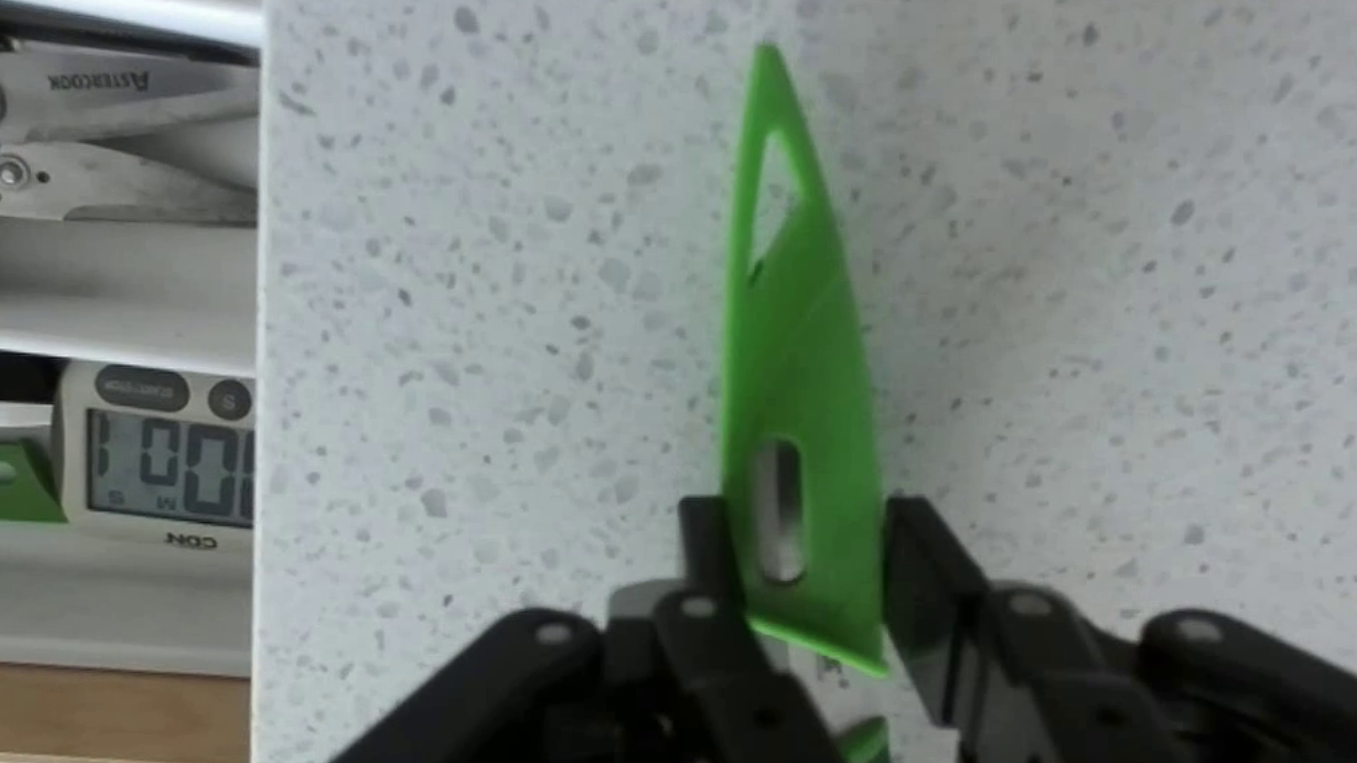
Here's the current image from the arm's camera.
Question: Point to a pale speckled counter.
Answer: column 508, row 317

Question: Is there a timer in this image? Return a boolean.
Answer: true

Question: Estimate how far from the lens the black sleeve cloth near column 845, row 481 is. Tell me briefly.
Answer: I'd need a view that shows the black sleeve cloth, and this one doesn't.

